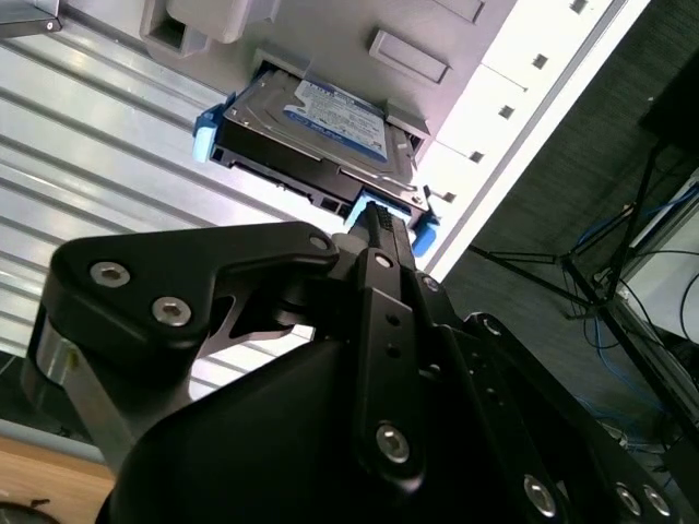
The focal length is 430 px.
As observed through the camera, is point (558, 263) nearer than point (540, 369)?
No

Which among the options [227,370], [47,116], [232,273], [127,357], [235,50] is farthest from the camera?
[227,370]

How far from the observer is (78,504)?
0.83 m

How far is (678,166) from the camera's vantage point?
111.9 cm

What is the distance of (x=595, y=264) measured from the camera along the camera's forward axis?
4.232ft

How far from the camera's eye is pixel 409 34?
28.6 centimetres

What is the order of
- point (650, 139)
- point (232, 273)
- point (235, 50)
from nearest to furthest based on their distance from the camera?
1. point (232, 273)
2. point (235, 50)
3. point (650, 139)

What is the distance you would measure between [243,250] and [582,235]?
1368mm

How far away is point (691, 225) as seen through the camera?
109.8 centimetres

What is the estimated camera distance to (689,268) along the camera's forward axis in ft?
3.79

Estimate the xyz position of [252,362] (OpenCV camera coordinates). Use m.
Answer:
(-0.103, 0.112, 0.467)

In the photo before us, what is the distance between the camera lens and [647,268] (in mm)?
1172

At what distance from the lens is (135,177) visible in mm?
358

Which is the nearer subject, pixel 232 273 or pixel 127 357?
pixel 127 357

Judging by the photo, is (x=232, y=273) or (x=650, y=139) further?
(x=650, y=139)

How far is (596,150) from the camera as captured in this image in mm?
1129

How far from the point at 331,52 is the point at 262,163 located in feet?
0.48

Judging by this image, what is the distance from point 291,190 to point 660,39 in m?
1.19

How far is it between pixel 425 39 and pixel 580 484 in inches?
11.04

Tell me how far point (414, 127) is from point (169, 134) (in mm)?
191

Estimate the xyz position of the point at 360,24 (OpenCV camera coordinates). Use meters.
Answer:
(0.008, -0.156, 0.285)

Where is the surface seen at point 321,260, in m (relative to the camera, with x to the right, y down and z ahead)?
(-0.007, 0.000, 0.109)

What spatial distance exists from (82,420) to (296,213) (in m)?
0.30
